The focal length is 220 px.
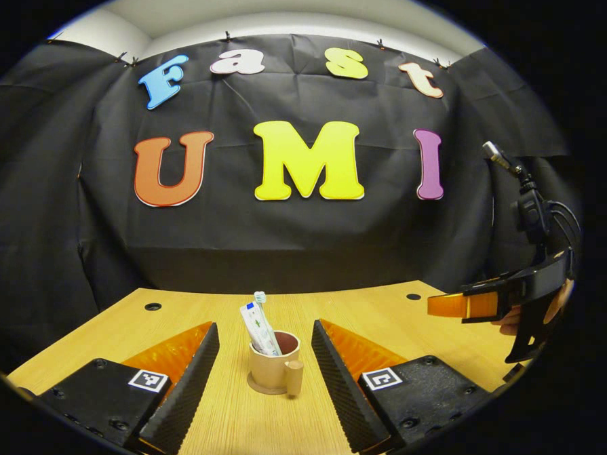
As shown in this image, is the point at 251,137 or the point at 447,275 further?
the point at 447,275

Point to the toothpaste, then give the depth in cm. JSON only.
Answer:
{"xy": [258, 328], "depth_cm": 25.6}

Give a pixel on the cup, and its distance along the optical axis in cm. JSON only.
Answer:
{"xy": [274, 363], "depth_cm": 23.2}

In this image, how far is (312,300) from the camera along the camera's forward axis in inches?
23.58

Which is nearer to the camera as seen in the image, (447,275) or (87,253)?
(87,253)

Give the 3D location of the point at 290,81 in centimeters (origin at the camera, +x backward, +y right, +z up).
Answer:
(-61.5, -1.8, 59.6)

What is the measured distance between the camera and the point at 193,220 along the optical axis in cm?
58.1

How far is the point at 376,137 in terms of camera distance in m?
0.657

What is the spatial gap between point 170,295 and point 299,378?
0.519 m

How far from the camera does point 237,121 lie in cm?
59.8

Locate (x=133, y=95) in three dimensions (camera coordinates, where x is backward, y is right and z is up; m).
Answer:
(-0.491, -0.618, 0.614)

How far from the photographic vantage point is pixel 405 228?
0.683 m

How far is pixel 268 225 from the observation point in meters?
0.619

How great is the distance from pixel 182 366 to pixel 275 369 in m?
0.215

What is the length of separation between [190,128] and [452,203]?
983mm

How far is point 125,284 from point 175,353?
0.730 metres

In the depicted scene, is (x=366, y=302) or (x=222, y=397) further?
(x=366, y=302)

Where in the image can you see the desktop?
[256,428]

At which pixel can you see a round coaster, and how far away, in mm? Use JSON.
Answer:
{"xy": [256, 386], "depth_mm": 243}

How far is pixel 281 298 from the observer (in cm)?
60.8

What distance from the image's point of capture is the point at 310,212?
2.088ft
